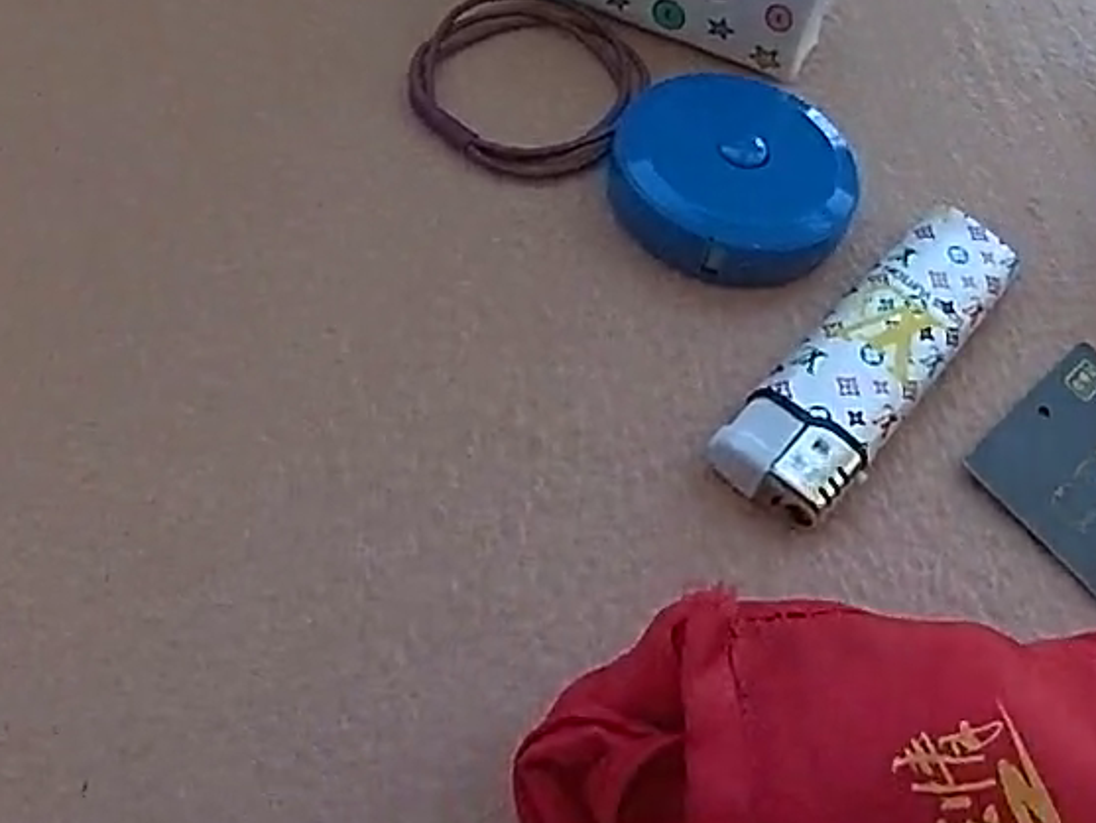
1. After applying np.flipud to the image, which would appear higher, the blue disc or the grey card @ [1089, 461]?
the grey card
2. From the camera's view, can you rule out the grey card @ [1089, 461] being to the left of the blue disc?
yes
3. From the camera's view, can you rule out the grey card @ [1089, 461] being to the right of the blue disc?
no
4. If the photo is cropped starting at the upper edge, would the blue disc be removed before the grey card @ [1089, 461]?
yes
